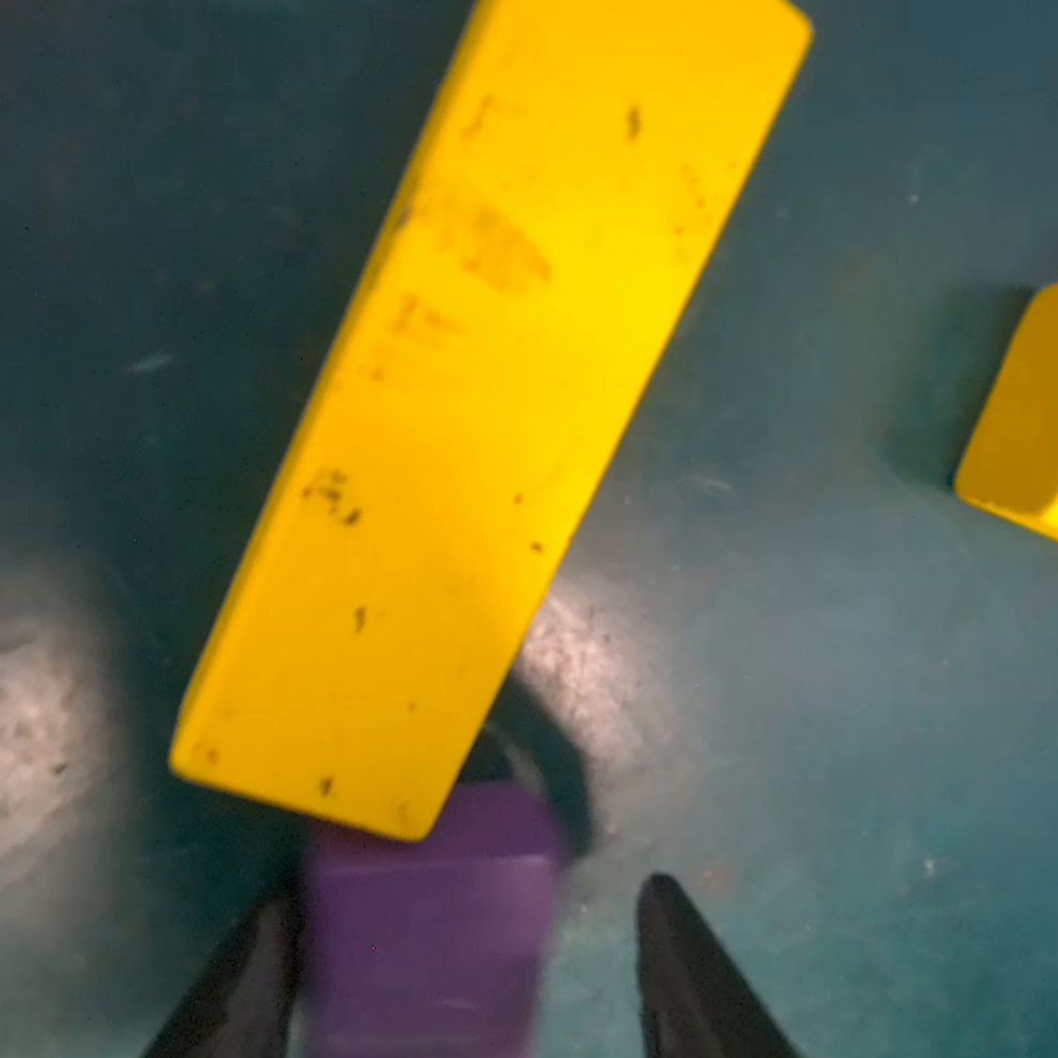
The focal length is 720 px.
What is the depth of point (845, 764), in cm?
11.3
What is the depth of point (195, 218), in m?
0.074
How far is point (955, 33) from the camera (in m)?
0.089
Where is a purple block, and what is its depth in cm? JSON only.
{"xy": [427, 918], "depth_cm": 8.2}
